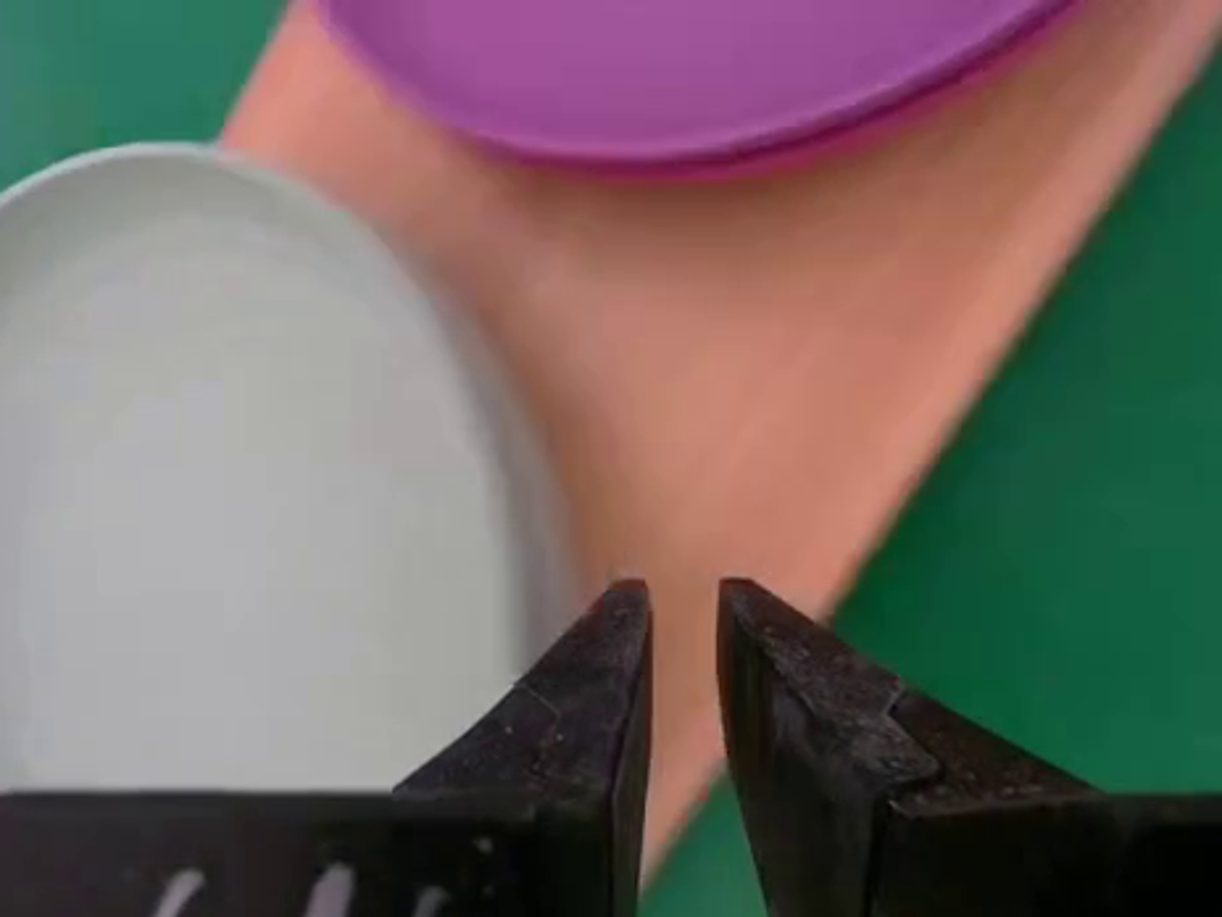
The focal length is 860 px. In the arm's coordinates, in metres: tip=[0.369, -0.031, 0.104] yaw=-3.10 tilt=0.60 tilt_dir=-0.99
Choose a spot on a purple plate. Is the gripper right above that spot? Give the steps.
Purple plate: at (583, 80)
Going straight down, the gripper lands at: (797, 624)
Error right in the picture ≈ -0.029 m
Error up in the picture ≈ 0.106 m
Picture right, in the arm's axes = (cos(yaw), sin(yaw)) = (cos(-3.10), sin(-3.10)) = (-0.999, -0.042)
Picture up, in the arm's axes = (-sin(yaw), cos(yaw)) = (0.042, -0.999)
Move = error right × picture right + error up × picture up = -0.029 × (-0.999, -0.042) + 0.106 × (0.042, -0.999) = (0.033, -0.105) m
New position = tip + move = (0.369, -0.031) + (0.033, -0.105) = (0.402, -0.136) m
Distance to move = √(0.033² + (-0.105)²) = 0.110 m
Lined up (within 0.02 m)? 0.110 ≥ 0.02, so no
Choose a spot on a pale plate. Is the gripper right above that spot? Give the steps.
Pale plate: at (177, 567)
Going straight down, the gripper lands at: (797, 624)
Error right in the picture ≈ -0.104 m
Error up in the picture ≈ 0.011 m
Picture right, in the arm's axes = (cos(yaw), sin(yaw)) = (cos(-3.10), sin(-3.10)) = (-0.999, -0.042)
Picture up, in the arm's axes = (-sin(yaw), cos(yaw)) = (0.042, -0.999)
Move = error right × picture right + error up × picture up = -0.104 × (-0.999, -0.042) + 0.011 × (0.042, -0.999) = (0.104, -0.007) m
New position = tip + move = (0.369, -0.031) + (0.104, -0.007) = (0.473, -0.038) m
Distance to move = √(0.104² + (-0.007)²) = 0.104 m
Lined up (within 0.02 m)? 0.104 ≥ 0.02, so no
